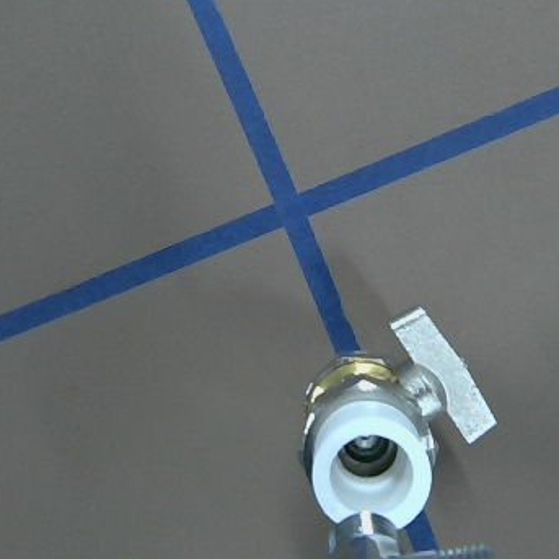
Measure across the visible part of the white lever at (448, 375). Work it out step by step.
Actual size ≈ 4.9 cm
Opposite edges: (407, 314), (486, 432)
Size in the image = √((486 - 407)² + (432 - 314)²) = 142 px
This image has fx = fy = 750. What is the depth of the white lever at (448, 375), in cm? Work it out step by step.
Distance from the camera = focal length · actual size / size in the image = 750 · 4.9 / 142 = 25.9 cm
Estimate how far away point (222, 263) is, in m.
0.303
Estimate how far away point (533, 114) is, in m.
0.294
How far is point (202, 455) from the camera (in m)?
0.308
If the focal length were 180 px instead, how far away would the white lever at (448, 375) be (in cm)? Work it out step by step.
Distance from the camera = focal length · actual size / size in the image = 180 · 4.9 / 142 = 6.2 cm
